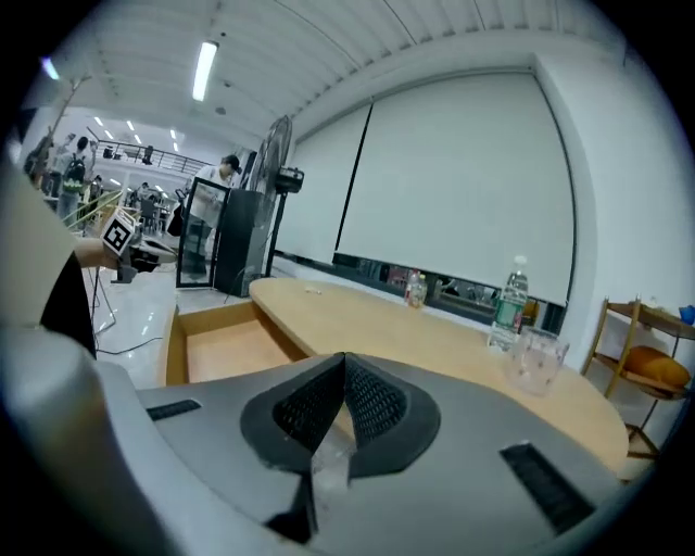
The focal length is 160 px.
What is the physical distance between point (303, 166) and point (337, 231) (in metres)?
1.501

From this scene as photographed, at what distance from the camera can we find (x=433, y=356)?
0.246 metres

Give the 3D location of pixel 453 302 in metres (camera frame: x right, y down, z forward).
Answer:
(0.770, 0.201, 1.043)

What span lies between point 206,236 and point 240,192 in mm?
556

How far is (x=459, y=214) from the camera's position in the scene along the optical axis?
2.901 feet

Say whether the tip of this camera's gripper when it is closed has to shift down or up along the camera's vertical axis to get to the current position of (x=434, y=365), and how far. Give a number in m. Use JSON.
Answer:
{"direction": "down", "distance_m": 0.090}

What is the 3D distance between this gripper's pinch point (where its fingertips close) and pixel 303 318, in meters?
0.215

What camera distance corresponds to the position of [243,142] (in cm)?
272.8

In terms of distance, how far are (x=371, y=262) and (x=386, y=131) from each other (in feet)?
4.285

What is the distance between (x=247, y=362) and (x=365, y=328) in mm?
256

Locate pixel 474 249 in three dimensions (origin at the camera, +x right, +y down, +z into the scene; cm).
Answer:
(76.5, -15.2, 82.6)

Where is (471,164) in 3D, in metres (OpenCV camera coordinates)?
(0.846, -0.741, 0.813)

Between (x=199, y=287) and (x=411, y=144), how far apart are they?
2.388 m

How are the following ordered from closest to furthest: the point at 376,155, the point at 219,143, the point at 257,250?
1. the point at 376,155
2. the point at 257,250
3. the point at 219,143

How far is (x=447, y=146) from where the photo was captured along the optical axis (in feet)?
2.986

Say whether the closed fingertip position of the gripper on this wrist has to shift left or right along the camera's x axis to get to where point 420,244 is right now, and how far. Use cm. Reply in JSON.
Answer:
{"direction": "right", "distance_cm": 51.7}

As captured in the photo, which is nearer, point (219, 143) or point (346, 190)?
point (346, 190)

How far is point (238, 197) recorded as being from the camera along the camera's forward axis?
1.362 meters

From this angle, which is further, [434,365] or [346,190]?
[346,190]

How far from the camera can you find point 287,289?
1.621 feet

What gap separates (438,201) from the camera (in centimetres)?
97.8

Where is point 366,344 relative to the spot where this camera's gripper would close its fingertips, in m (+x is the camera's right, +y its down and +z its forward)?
(0.041, 0.063, 0.150)

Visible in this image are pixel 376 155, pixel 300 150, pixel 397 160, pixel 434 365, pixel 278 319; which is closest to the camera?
pixel 434 365

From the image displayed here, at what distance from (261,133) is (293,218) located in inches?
101.69

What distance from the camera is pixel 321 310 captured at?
0.381 m

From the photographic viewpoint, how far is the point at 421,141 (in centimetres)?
104.5
